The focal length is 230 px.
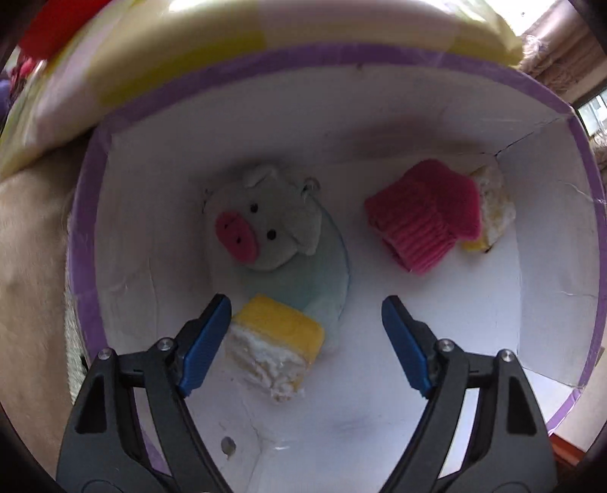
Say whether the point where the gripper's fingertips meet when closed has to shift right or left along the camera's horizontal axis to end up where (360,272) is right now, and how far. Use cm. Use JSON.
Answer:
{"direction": "right", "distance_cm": 3.8}

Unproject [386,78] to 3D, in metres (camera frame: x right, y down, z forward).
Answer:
(0.036, -0.072, 0.085)

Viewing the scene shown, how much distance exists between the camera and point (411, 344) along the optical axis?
0.073 meters

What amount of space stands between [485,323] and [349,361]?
138mm

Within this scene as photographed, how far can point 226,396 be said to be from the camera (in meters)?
0.146

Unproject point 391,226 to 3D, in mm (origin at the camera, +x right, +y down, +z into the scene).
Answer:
(50, -5, 131)

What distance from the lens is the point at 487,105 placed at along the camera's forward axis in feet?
0.343

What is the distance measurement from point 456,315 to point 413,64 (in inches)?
7.43

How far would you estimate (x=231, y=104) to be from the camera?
87mm

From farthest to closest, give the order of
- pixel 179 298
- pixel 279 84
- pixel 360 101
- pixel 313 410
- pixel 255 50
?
1. pixel 313 410
2. pixel 179 298
3. pixel 360 101
4. pixel 279 84
5. pixel 255 50

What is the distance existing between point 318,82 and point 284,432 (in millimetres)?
254

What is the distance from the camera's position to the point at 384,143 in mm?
156

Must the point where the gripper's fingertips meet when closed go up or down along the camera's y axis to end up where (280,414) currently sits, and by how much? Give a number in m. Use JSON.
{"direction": "down", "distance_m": 0.119}

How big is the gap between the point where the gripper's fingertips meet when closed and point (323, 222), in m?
0.054

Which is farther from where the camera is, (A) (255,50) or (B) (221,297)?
(B) (221,297)

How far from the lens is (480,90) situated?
90 millimetres

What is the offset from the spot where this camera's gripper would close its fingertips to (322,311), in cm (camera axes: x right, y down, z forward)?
(0.9, 1.2, 1.3)

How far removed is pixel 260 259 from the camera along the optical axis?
5.89 inches

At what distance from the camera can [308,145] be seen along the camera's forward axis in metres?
0.143

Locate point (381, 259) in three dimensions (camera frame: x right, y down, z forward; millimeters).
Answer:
(54, 18, 164)

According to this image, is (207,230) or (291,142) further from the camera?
(207,230)

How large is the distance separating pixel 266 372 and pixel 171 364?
0.154ft

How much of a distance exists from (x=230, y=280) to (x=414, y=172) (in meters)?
0.144

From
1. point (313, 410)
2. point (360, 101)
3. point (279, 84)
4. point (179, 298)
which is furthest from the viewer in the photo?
point (313, 410)

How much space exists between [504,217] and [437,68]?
5.73 inches

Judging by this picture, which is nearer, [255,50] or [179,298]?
[255,50]

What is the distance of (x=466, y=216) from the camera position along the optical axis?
117mm
